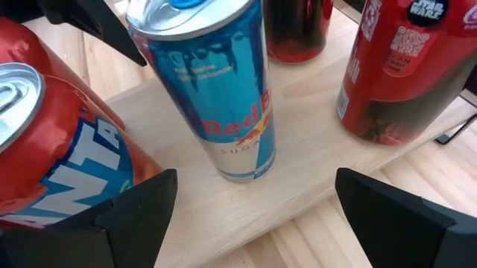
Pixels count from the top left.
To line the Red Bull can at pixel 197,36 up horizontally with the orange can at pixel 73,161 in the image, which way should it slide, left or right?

left

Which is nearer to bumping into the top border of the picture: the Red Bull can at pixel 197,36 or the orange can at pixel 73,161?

the Red Bull can

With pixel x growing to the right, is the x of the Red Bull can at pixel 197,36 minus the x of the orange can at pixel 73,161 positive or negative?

positive

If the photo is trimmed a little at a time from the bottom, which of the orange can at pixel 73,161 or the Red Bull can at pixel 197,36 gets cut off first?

the orange can

